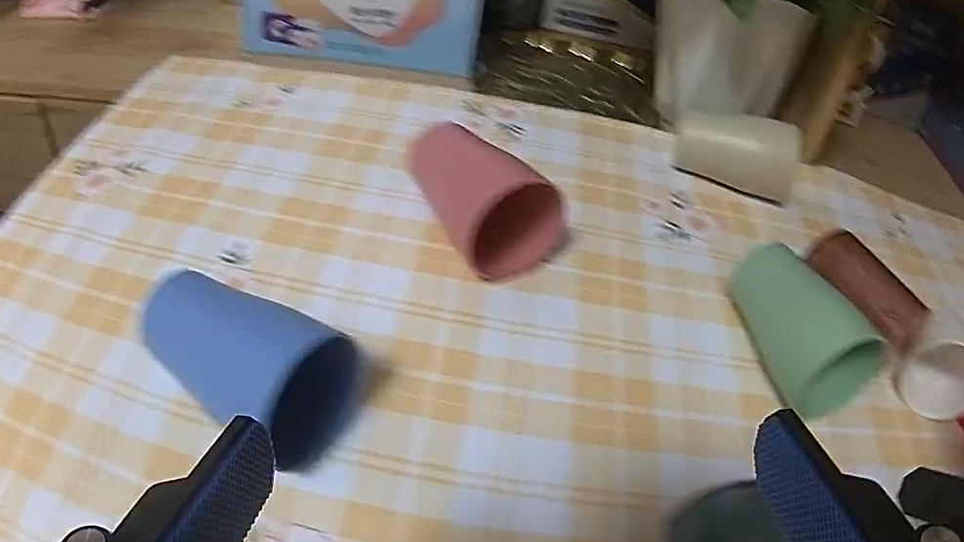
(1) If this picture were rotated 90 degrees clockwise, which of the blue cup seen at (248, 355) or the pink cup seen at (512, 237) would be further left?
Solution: The blue cup.
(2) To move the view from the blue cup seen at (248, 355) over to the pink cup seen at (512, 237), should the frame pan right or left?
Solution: Right.
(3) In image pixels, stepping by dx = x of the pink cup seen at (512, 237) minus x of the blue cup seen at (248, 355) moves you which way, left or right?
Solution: Right.
